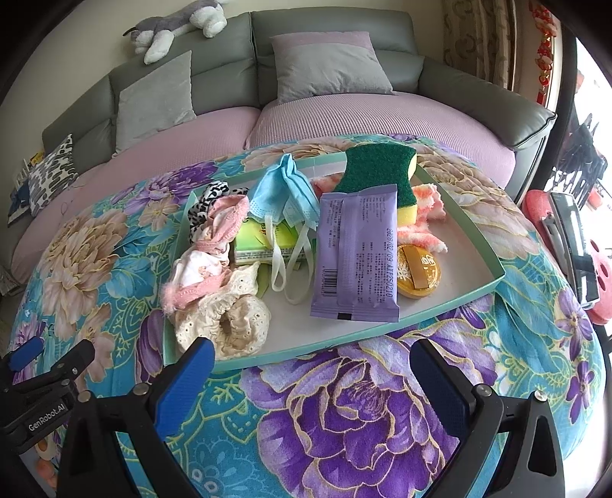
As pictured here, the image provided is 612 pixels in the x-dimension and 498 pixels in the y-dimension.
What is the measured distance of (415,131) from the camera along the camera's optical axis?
434 mm

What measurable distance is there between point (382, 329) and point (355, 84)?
2.624ft

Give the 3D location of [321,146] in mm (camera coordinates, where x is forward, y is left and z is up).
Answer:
(371, -20, 217)

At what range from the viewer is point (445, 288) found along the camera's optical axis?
18.4 cm

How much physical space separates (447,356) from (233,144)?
0.58 metres

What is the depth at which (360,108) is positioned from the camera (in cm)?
50.6

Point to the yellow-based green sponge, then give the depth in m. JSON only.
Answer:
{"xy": [378, 172], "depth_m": 0.193}

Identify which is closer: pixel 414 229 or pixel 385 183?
pixel 385 183

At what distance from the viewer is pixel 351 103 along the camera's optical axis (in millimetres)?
538

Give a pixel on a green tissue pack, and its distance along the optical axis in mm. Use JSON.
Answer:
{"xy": [260, 239], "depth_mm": 187}

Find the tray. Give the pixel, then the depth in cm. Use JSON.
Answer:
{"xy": [472, 233], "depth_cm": 19.2}

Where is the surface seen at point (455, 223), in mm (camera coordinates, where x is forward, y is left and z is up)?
(212, -155, 50)

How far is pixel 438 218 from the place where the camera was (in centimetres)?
22.4

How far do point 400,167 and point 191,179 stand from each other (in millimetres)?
338

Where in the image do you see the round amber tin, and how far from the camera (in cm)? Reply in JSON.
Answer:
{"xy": [419, 274], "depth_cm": 17.6}

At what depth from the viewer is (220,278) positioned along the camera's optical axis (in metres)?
0.16

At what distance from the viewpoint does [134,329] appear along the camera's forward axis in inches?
7.63

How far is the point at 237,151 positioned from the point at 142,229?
0.30m

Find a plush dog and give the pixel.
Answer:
(176, 27)

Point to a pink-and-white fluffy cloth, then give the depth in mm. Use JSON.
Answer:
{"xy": [425, 226], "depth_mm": 219}

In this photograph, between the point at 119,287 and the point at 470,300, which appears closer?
the point at 470,300

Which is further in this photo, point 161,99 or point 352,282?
point 161,99

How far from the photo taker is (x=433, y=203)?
20.5 centimetres
